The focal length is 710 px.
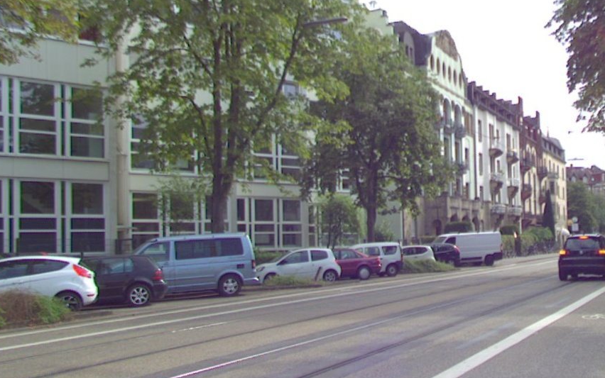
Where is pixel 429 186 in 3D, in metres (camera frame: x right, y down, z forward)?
(7.10, -0.11, 38.85)

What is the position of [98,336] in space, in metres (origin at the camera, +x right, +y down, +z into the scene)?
(-4.46, 3.22, 16.59)

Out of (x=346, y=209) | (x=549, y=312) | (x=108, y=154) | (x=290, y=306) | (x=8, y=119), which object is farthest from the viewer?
(x=346, y=209)

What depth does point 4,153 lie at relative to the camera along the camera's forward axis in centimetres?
3262

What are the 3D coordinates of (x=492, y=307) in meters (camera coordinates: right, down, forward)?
(5.18, 3.15, 18.74)

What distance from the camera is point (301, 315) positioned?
19.2 meters

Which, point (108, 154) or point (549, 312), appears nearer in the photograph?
point (549, 312)

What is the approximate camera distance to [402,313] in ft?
59.8

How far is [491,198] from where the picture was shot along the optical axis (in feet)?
248

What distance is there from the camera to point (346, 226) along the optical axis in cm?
4392

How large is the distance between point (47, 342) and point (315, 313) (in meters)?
6.98

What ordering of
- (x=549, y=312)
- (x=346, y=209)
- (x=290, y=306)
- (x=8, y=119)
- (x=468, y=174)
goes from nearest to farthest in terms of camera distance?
(x=549, y=312), (x=290, y=306), (x=8, y=119), (x=346, y=209), (x=468, y=174)

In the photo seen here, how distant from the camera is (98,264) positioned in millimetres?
29742

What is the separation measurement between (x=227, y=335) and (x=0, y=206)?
20630 mm

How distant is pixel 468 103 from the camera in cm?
7275

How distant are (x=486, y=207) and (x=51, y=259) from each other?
5493cm

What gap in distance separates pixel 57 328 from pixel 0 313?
43.8 inches

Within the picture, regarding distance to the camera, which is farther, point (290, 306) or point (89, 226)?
point (89, 226)

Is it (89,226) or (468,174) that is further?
(468,174)

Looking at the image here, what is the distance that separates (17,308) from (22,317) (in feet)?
4.72

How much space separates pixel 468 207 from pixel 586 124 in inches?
1417

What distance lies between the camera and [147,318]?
19801 millimetres

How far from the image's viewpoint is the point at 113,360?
1195 cm
